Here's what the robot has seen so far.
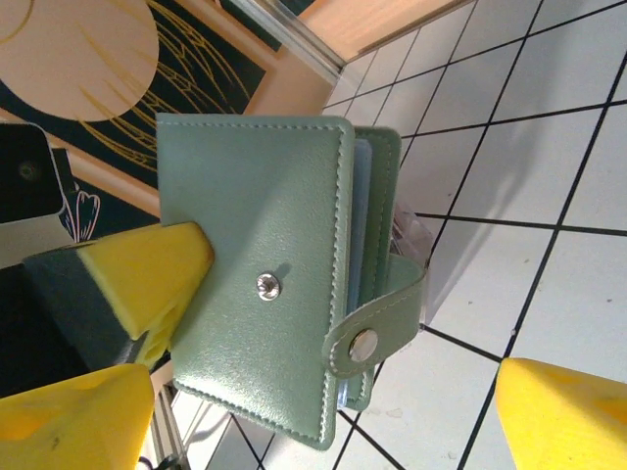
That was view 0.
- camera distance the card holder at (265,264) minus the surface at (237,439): -34 cm
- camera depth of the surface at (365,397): 13 cm
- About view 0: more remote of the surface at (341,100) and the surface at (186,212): The surface at (341,100)
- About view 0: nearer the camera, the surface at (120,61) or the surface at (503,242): The surface at (503,242)
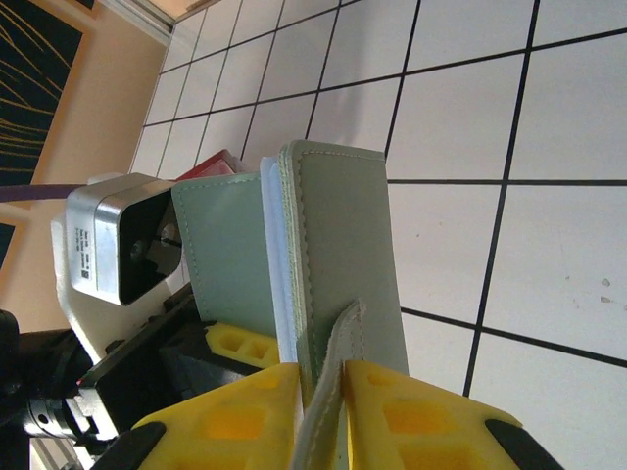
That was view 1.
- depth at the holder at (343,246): 11 cm
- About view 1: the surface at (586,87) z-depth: 24 cm
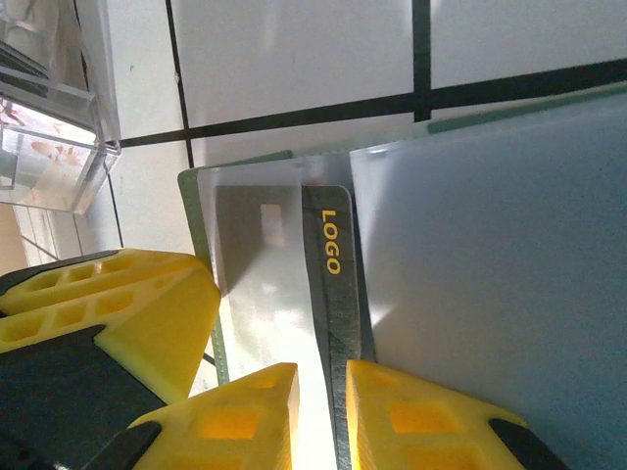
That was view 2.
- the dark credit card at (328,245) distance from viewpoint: 9 cm
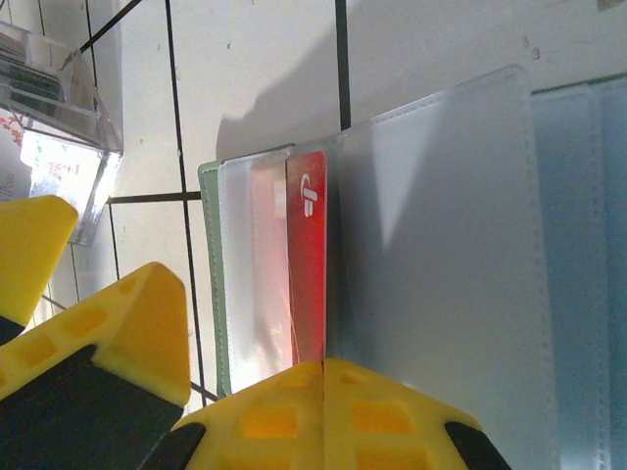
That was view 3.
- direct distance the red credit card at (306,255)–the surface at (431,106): 5 cm
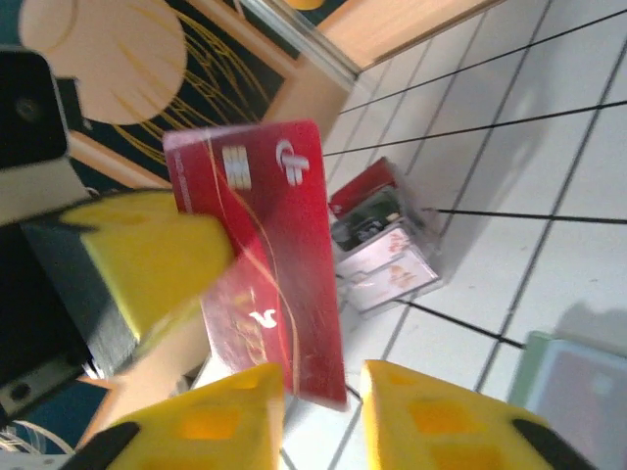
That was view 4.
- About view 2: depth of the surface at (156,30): 15 cm
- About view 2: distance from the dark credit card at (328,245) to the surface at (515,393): 5 cm
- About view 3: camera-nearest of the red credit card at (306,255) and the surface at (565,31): The surface at (565,31)
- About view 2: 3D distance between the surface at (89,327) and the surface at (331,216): 7 cm
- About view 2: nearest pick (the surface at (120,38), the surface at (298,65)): The surface at (298,65)
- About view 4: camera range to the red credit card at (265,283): 11 cm
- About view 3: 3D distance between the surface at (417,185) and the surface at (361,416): 6 cm
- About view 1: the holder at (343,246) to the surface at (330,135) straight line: 29 cm
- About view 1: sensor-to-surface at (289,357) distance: 11 cm
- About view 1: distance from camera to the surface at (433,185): 30 cm
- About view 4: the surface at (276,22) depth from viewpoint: 76 cm
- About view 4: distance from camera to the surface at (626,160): 27 cm
